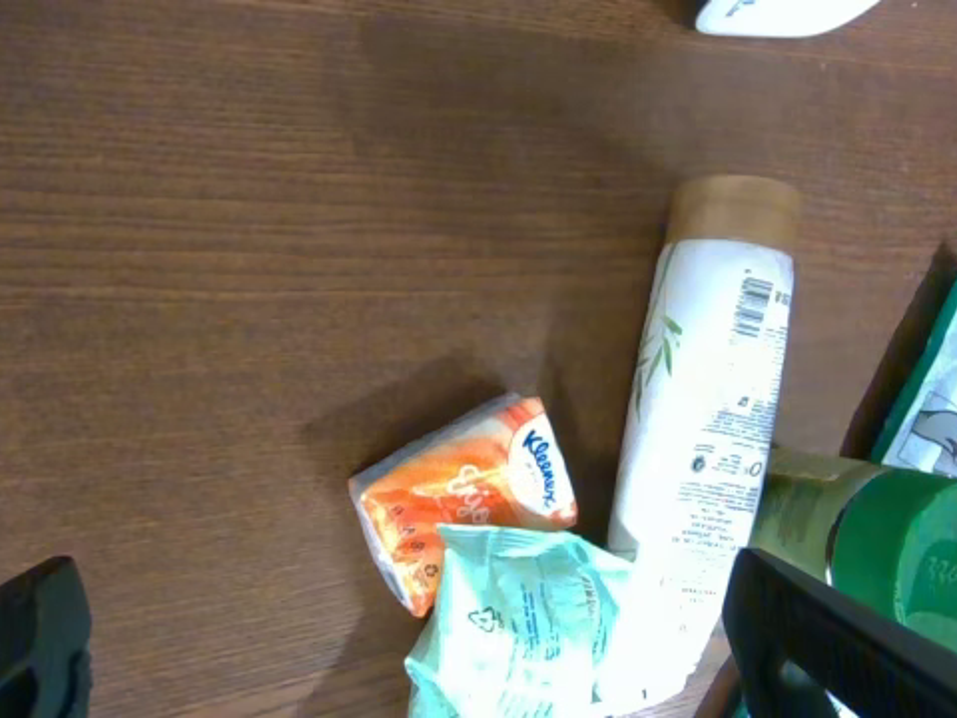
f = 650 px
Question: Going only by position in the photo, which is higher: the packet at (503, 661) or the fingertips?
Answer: In the photo, the fingertips appear higher than the packet at (503, 661).

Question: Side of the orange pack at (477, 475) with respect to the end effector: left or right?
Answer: My answer: right.

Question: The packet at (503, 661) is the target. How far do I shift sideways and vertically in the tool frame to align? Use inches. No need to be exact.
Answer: The gripper should go 1 inch right and 4 inches down.

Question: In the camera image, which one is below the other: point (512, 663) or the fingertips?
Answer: Point (512, 663) appears below the fingertips in the camera image.

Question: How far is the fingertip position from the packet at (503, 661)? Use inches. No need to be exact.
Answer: About 5 inches from the packet at (503, 661).

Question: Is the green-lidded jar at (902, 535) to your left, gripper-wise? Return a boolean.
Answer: false

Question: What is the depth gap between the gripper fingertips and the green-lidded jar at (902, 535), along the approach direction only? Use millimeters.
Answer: 98 millimeters from the fingertips.

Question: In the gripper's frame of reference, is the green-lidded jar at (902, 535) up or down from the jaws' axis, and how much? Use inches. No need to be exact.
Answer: You'd move 3 inches down.

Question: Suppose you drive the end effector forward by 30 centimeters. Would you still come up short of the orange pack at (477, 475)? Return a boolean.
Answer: false

